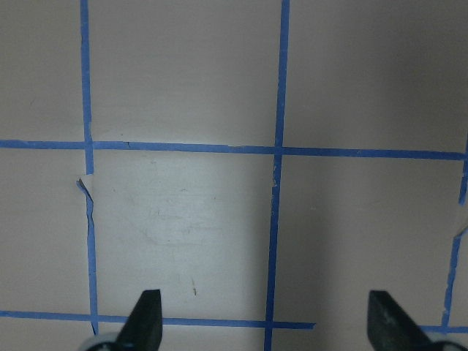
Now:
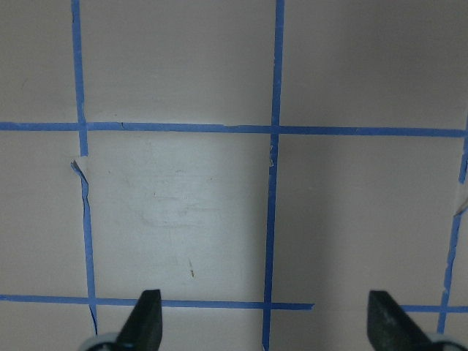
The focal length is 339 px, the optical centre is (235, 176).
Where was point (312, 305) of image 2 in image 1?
[314, 324]
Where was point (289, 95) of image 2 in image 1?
[292, 117]
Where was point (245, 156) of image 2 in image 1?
[248, 176]
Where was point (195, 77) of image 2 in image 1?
[201, 98]
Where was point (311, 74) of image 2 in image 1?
[315, 98]
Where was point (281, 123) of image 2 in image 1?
[284, 145]
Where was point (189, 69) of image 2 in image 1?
[195, 91]
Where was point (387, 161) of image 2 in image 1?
[389, 182]
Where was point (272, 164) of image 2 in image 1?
[275, 185]
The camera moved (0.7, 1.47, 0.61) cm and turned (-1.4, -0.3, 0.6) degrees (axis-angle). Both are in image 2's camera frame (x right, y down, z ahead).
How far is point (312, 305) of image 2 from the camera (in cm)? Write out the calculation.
Same point in image 1: (314, 324)
Lens distortion: small
With the camera's turn undone = (314, 324) rotated by (1.4, 0.3, -0.6) degrees = (317, 314)
Disparity in y = 314 - 305 = 9 px, too small to triangulate
Depth by eye ≈ 46.7 cm
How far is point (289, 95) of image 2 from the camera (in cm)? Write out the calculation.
Same point in image 1: (292, 117)
Lens distortion: small
With the camera's turn undone = (292, 117) rotated by (1.4, 0.3, -0.6) degrees = (293, 108)
Disparity in y = 108 - 95 = 13 px
Pixels from centre = 108 - 176 = -68 px
Depth = (focal length × move down - pixels from centre × move ahead) / disparity = (339 × 1.47 - (-68) × 0.61) / 13 = (498.33 - (-41.48)) / 13 = 539.81 / 13 = 41.5 cm
